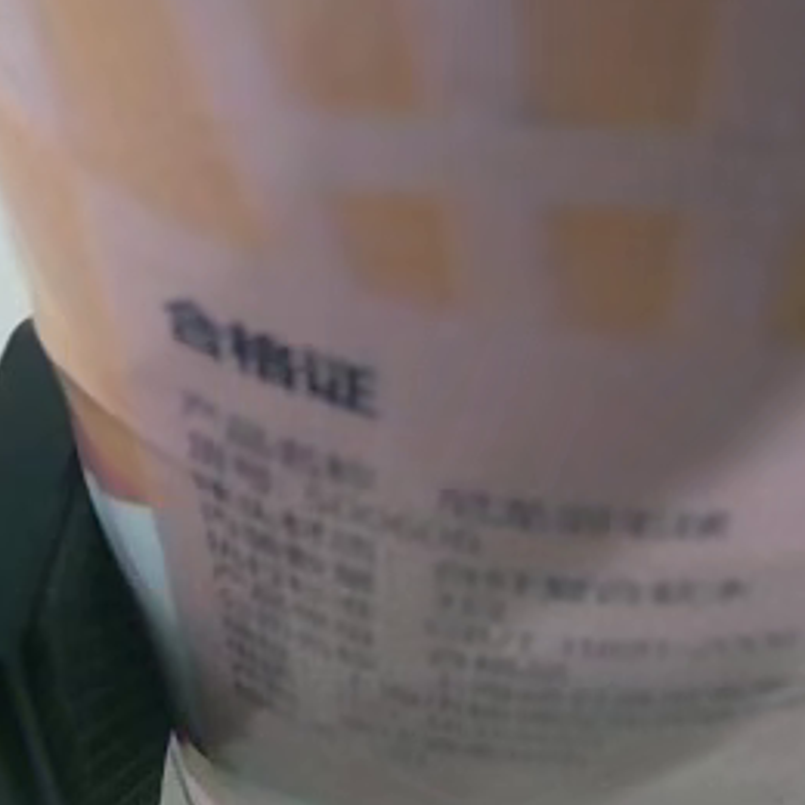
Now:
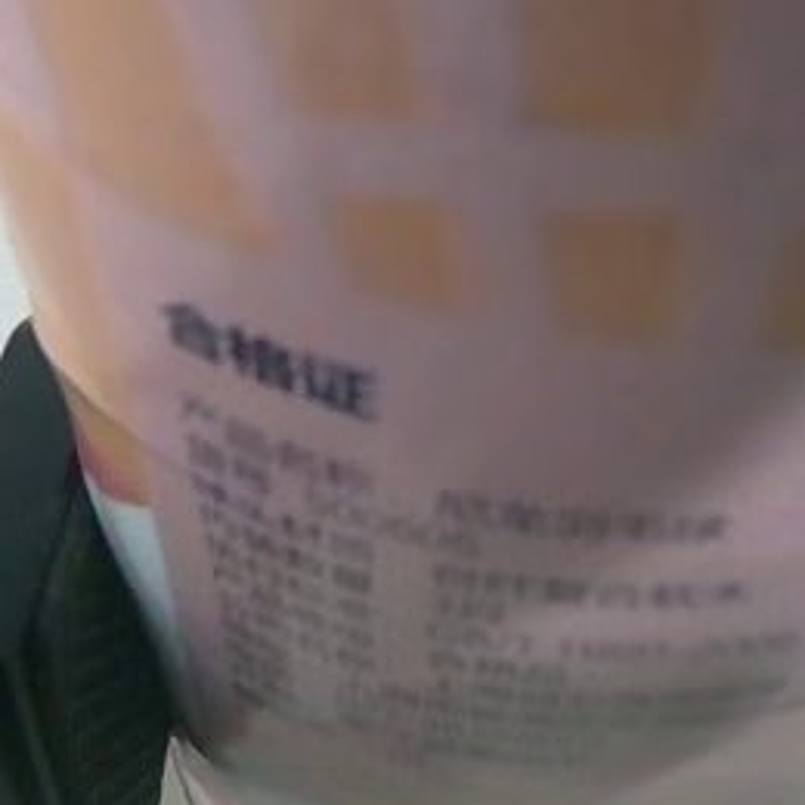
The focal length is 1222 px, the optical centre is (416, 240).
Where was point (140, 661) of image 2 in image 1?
on the gripper
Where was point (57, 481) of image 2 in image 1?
on the gripper
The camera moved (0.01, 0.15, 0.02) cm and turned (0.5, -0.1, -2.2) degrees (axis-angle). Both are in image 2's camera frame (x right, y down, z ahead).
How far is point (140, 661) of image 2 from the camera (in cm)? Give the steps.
In image 1: it moves with the camera, so can't triangulate
Estimated depth ≈ 6.8 cm
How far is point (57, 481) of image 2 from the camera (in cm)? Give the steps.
In image 1: it moves with the camera, so can't triangulate
Estimated depth ≈ 6.4 cm
